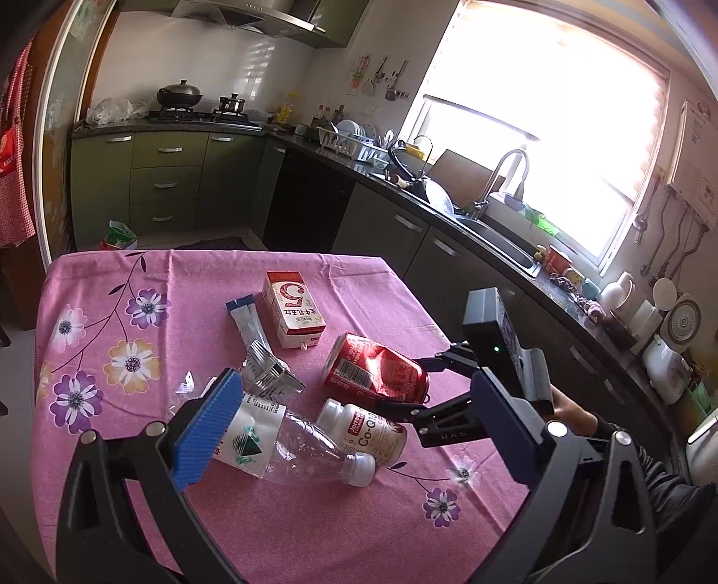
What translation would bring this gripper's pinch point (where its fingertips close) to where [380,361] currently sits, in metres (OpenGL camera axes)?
(0.027, -0.037, -0.158)

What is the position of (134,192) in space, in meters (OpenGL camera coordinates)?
(-1.272, 0.587, -1.130)

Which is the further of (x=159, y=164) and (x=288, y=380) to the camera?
(x=159, y=164)

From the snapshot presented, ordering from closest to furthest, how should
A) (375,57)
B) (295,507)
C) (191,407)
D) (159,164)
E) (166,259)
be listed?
(191,407)
(295,507)
(166,259)
(159,164)
(375,57)

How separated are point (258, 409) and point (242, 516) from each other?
101 mm

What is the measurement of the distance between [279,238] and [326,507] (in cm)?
158.2

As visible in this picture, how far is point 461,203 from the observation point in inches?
50.32

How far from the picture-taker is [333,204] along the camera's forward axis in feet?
4.115

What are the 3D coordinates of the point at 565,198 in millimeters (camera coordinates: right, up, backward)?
(1086, 497, -1059)

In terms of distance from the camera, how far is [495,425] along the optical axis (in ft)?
0.270

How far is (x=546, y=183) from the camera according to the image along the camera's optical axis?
111.2 centimetres

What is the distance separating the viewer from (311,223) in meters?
1.387

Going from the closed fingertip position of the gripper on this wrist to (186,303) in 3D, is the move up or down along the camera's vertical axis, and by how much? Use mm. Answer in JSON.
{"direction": "up", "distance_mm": 23}

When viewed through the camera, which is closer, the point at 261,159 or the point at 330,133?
the point at 330,133

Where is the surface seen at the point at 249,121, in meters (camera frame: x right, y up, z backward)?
(-0.753, 1.227, -1.572)

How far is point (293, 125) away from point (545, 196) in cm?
194.0

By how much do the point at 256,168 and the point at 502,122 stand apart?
1.575m

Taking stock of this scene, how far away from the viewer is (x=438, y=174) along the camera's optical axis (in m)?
1.383

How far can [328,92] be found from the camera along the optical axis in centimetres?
173.9

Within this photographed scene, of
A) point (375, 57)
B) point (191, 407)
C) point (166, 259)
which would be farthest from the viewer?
point (375, 57)

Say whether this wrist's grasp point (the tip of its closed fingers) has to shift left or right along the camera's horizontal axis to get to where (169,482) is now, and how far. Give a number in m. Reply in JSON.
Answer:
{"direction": "left", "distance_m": 0.045}

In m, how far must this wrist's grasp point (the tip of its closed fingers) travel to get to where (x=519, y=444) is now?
0.084

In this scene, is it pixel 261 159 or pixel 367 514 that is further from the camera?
pixel 261 159

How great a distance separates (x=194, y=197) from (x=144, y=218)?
1.165 feet

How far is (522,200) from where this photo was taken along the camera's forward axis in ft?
3.063

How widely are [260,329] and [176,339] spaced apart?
10.7 centimetres

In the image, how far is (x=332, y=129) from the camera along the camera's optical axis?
1.462 m
